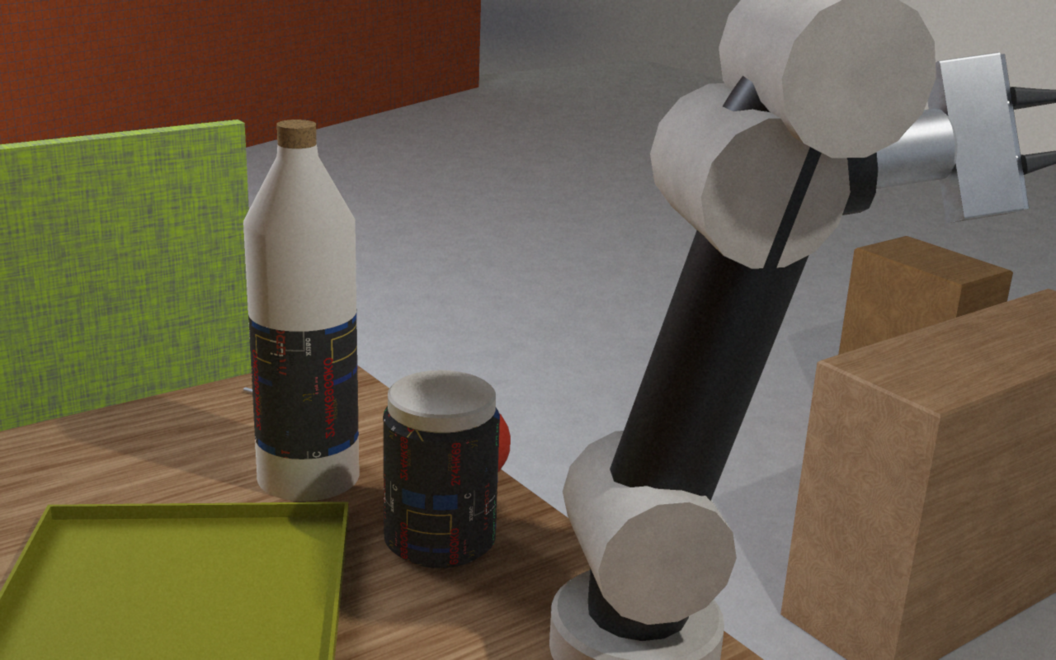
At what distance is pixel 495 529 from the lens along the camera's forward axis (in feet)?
3.116

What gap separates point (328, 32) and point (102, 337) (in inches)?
152.15

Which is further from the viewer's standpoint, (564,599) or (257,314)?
(257,314)

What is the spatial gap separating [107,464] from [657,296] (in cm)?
248.3

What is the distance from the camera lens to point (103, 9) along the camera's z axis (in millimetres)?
4050

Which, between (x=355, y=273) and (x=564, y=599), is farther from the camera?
(x=355, y=273)

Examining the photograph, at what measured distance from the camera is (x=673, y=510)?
0.741 m

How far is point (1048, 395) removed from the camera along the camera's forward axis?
6.076 feet

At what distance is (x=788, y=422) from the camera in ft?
8.868

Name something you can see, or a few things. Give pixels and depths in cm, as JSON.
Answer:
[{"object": "bottle", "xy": [303, 324], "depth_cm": 94.8}]

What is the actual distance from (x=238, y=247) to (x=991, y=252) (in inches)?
121.62

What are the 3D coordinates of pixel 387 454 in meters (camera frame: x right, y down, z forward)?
(-0.107, 0.095, 0.908)

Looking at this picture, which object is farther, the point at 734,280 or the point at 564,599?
the point at 564,599

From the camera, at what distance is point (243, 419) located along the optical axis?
1142 millimetres

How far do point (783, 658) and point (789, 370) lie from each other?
1163 millimetres

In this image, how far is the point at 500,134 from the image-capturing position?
5152 mm

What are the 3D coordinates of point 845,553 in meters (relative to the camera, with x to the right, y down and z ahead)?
(0.497, 0.349, 1.876)

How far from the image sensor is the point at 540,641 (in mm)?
847
